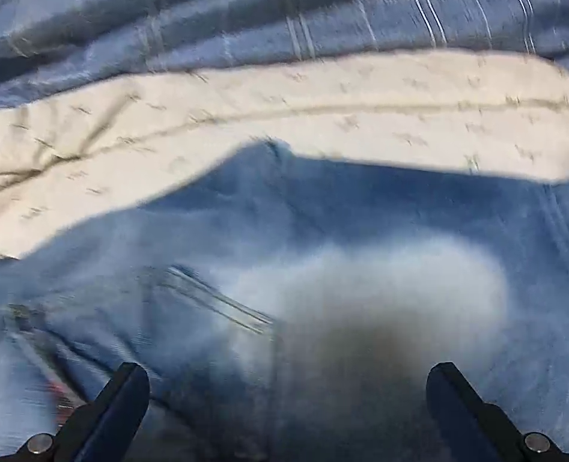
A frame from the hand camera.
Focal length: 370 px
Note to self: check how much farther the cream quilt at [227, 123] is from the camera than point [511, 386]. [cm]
17.3
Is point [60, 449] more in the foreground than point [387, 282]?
Yes
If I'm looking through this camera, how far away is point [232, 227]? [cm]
20.8
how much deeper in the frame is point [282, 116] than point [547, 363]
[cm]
16.6
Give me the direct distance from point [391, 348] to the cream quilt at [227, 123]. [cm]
23.9
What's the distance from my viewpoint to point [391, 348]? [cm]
16.5
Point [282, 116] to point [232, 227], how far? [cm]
14.9
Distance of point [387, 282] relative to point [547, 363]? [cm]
10.3
